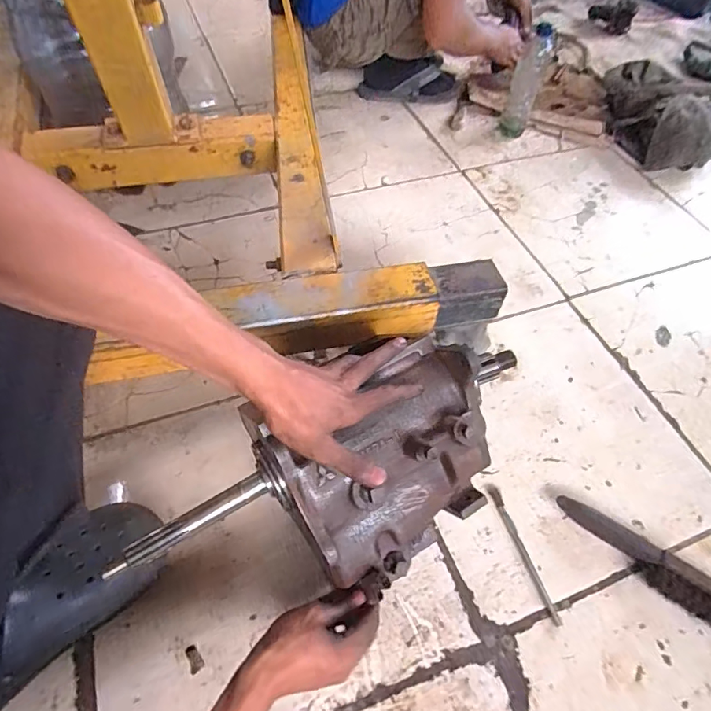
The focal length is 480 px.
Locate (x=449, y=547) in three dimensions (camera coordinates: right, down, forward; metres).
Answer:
(0.116, 0.237, 0.585)

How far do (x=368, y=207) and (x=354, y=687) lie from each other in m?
0.79

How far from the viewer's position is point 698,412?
0.71m

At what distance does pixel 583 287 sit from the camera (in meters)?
0.86

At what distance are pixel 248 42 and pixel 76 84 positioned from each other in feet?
2.27

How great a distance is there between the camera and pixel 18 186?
0.24 metres

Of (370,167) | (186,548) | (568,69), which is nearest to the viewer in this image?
(186,548)

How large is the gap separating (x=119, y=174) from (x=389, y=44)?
69.0 cm

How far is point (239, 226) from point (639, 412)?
2.471 ft

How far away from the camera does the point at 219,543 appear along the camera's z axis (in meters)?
0.57

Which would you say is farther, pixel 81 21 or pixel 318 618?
pixel 81 21

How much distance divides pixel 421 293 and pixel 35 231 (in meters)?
0.43

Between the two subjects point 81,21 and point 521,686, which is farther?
point 81,21

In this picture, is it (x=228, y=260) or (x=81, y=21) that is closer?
(x=81, y=21)

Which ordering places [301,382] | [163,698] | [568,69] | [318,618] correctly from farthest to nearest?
[568,69], [163,698], [318,618], [301,382]

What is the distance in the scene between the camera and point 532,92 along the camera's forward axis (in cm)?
105.2

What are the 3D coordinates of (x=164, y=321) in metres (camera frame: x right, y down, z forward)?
(-0.123, -0.022, 0.306)

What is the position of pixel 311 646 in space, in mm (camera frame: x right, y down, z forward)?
(-39, 258, 420)

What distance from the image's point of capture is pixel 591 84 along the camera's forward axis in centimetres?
127.5

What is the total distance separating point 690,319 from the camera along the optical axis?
821 mm

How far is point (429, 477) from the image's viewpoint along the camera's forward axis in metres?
0.49

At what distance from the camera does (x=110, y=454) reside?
0.63m

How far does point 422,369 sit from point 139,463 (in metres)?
0.40
